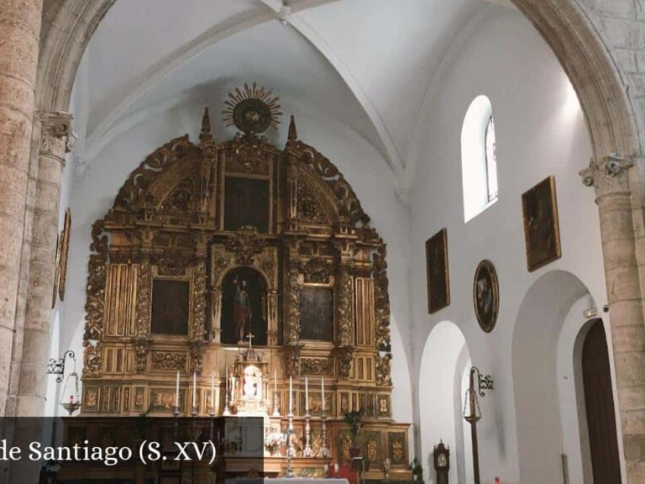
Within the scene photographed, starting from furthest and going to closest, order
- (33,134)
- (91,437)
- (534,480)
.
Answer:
1. (91,437)
2. (534,480)
3. (33,134)

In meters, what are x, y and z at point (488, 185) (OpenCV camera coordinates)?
(2.80, -0.96, 14.20)

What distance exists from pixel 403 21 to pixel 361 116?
97.7 inches

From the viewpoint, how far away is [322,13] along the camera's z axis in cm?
1450

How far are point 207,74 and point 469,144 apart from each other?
528 centimetres

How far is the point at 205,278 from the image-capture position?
15.3 metres

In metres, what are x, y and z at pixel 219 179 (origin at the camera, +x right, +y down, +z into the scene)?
(-1.96, -1.19, 15.84)

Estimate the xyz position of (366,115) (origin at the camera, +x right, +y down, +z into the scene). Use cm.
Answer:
(86, -247, 1636)

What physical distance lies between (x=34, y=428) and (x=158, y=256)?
8780 millimetres

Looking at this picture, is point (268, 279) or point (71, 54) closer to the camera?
point (71, 54)

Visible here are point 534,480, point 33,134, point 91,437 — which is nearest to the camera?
point 33,134

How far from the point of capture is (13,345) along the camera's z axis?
6.59m

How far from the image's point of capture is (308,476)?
14353mm

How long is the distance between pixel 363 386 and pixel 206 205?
14.6ft

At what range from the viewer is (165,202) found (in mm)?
15554

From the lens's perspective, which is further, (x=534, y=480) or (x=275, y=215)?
(x=275, y=215)

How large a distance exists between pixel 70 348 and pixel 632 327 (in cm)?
941

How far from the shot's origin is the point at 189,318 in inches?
592

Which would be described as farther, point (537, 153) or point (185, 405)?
point (185, 405)

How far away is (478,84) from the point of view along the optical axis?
13906 millimetres

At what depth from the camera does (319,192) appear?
16.3m

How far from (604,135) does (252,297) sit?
8.09 metres

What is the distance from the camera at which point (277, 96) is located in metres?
16.8
